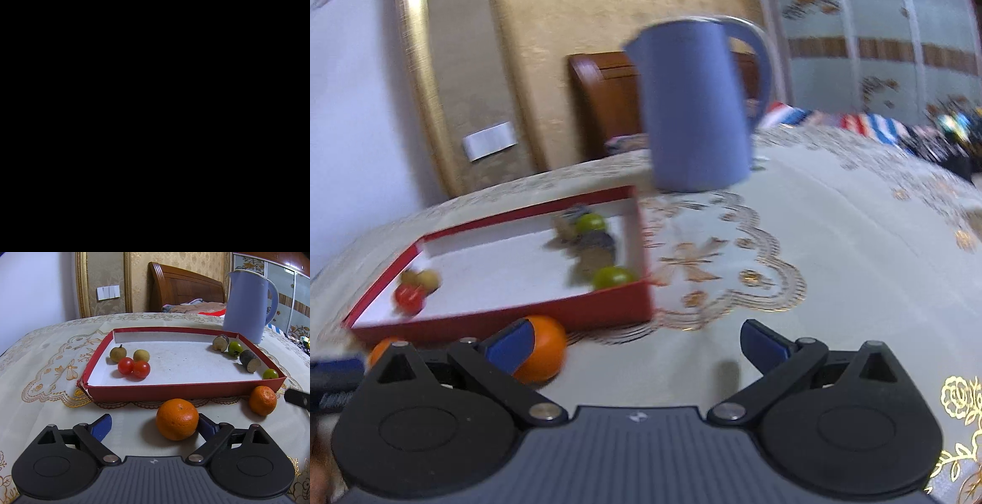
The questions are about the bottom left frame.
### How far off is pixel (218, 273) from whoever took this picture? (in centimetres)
181.4 centimetres or so.

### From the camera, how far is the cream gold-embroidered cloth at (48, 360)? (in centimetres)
I'd say 26.9 centimetres.

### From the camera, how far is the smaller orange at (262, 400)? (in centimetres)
About 14.5 centimetres.

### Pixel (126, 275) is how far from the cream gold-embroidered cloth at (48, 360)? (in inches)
I'd say 35.3 inches.

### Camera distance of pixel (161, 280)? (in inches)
Around 39.4 inches.

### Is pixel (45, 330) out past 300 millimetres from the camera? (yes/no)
yes

